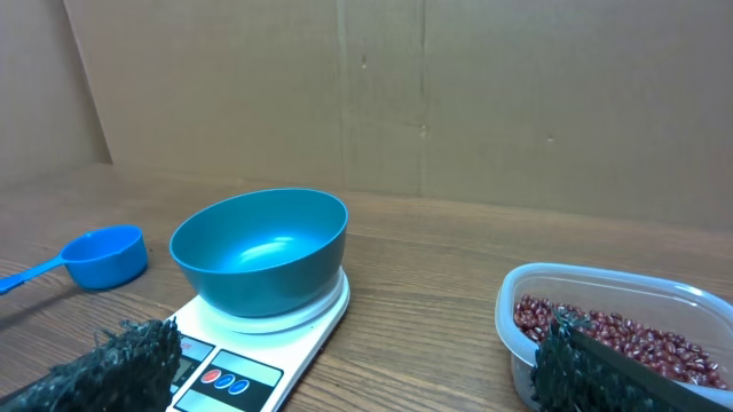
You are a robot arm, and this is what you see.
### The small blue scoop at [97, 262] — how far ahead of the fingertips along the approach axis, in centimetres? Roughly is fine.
28 centimetres more.

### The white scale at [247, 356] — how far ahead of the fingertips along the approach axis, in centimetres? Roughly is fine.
16 centimetres more.

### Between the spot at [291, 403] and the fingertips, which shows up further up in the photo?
The fingertips are further up in the photo.

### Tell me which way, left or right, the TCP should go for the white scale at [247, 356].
left

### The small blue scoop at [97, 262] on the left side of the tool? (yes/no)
Yes

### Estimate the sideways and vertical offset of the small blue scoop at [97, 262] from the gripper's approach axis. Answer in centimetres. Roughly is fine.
The gripper should go 31 centimetres to the left and 16 centimetres down.

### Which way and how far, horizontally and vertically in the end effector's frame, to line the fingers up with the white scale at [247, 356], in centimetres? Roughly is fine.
Aligning the claw with the white scale at [247, 356] in the end effector's frame takes 10 centimetres to the left and 17 centimetres down.

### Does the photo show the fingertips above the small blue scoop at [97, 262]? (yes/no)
No.

